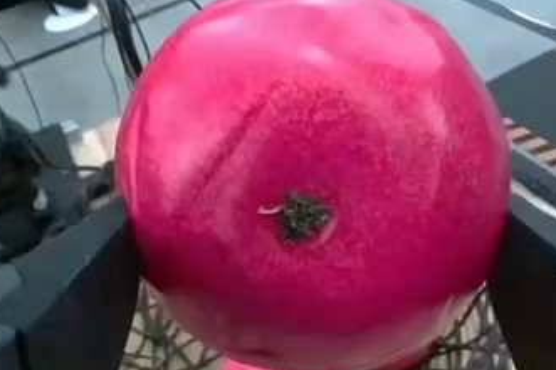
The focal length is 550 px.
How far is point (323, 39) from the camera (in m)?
0.09
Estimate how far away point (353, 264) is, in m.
0.09
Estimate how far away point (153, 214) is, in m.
0.09
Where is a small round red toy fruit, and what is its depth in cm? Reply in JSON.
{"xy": [313, 150], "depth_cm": 8.6}
